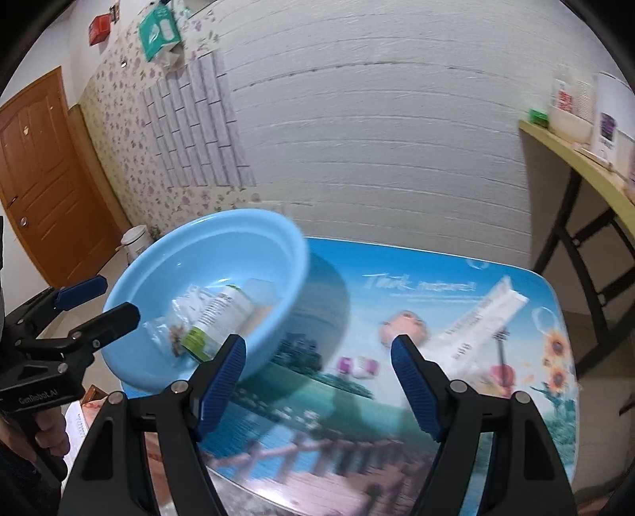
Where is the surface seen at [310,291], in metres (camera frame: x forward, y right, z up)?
(0.316, -0.010, -0.025)

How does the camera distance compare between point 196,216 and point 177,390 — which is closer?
point 177,390

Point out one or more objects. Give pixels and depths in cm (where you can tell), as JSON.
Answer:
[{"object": "wooden door", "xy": [43, 179]}, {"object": "basin", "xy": [277, 238], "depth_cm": 27.7}, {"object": "printed table", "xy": [397, 437], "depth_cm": 16.9}, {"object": "white toothpaste tube", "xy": [480, 318], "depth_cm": 23.3}]

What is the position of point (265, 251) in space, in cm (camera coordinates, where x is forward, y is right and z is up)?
(29.9, -6.7, 2.6)

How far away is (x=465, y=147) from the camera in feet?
1.68

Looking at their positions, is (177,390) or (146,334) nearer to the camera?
(177,390)

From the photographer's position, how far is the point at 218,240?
0.32 m

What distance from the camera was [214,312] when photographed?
241mm

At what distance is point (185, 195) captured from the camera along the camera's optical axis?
112.5cm

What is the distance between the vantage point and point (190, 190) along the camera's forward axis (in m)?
1.08

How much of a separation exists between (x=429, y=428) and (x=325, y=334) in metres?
0.20

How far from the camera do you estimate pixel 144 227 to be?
1448 mm

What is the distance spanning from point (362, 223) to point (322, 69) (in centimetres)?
54.1

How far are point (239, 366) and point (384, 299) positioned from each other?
22.2 cm

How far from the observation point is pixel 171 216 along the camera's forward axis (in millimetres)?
1327

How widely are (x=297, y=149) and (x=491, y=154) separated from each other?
606 mm

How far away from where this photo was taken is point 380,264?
338mm

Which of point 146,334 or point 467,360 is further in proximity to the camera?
point 146,334
